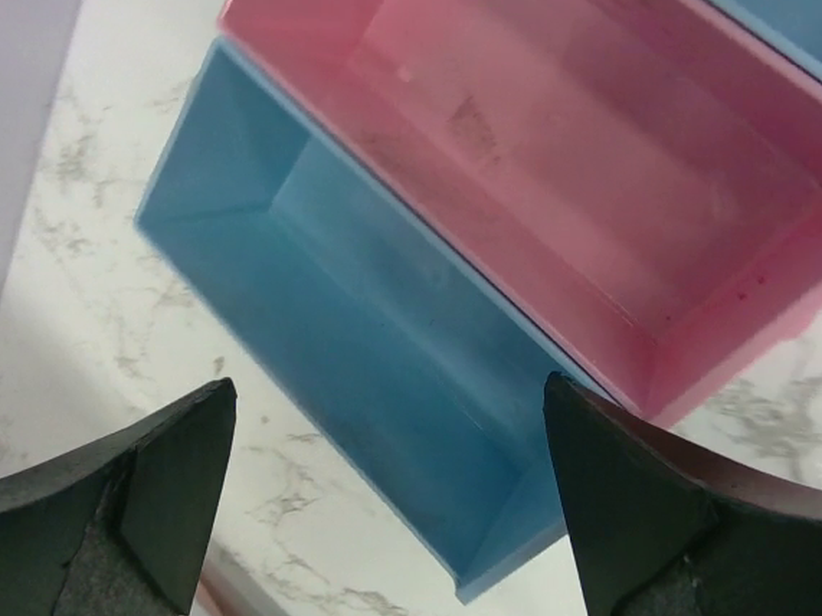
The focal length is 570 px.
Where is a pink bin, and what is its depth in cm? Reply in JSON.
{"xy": [621, 156], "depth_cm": 18.1}
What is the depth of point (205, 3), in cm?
25.7
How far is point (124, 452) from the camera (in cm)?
9.4
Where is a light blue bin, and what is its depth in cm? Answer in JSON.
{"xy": [419, 372], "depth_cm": 22.6}
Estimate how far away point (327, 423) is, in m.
0.19
